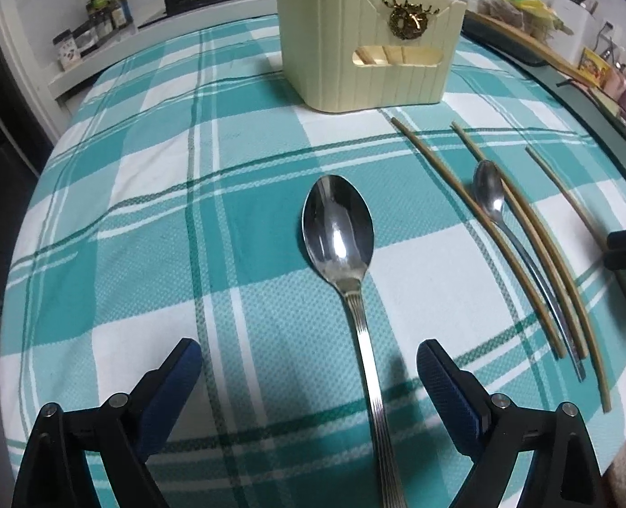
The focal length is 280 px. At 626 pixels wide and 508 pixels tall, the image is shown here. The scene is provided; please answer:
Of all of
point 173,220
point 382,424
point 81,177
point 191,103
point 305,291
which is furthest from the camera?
point 191,103

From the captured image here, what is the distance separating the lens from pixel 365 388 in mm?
122

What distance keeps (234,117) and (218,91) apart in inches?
2.77

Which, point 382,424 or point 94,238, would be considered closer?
point 382,424

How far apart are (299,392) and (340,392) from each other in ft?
0.07

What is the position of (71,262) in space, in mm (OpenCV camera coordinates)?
(-190, 5, 158)

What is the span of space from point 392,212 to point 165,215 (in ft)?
0.51

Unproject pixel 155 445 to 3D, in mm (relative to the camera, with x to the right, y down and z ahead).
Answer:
(-48, 59, 60)

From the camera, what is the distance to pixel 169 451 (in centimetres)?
10.2

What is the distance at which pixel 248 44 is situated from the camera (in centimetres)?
35.4

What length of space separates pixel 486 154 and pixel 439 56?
106 mm

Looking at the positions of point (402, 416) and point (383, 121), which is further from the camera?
point (383, 121)

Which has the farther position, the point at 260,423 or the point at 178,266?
the point at 178,266

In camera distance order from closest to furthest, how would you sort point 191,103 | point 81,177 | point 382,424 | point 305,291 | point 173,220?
point 382,424 → point 305,291 → point 173,220 → point 81,177 → point 191,103

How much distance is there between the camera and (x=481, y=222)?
0.553 feet

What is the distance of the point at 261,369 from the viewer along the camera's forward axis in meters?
0.13

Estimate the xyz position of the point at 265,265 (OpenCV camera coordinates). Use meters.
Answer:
(-0.027, 0.006, 0.156)

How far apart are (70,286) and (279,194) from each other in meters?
0.17

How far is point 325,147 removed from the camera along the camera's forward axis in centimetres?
20.7

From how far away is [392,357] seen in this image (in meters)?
0.13

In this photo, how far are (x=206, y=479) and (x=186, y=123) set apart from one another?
0.29 metres

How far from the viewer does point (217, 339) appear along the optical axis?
13.4 cm

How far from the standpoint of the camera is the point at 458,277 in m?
0.15
